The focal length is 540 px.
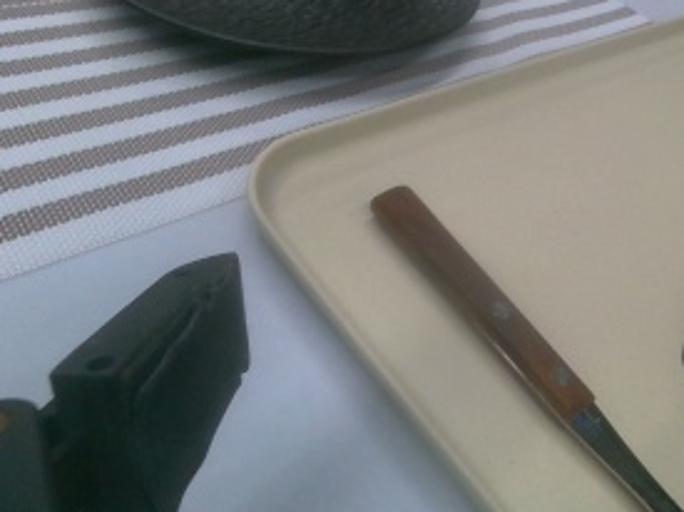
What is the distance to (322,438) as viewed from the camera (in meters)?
0.150

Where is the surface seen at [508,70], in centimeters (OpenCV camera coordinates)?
(8.4, -9.4, 26.2)

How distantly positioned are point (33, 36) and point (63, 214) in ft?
0.383

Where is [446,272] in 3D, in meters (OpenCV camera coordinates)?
(0.035, 0.005, 0.178)

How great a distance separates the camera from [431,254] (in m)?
0.182

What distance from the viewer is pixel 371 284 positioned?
18.2 centimetres

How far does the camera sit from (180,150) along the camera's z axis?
8.64 inches

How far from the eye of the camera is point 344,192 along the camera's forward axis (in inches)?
8.24

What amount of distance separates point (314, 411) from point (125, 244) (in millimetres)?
85

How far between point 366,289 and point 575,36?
0.252m

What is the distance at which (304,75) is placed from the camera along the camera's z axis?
0.262m

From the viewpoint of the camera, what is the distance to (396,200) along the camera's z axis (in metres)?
0.195

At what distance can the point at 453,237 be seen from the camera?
7.38 inches

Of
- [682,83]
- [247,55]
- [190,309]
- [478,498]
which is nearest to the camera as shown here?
[190,309]

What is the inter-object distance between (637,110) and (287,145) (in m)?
0.195

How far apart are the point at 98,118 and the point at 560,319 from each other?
0.194 metres

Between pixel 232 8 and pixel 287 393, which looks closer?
pixel 287 393

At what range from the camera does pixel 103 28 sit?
0.883 ft

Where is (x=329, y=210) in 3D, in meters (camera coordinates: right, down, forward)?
(-0.004, -0.017, 0.203)

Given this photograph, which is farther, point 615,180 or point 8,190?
point 615,180

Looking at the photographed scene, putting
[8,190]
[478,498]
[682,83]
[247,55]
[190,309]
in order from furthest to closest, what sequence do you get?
[682,83] → [247,55] → [8,190] → [478,498] → [190,309]

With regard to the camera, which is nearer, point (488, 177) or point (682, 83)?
point (488, 177)

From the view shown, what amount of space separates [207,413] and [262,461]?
7.0cm
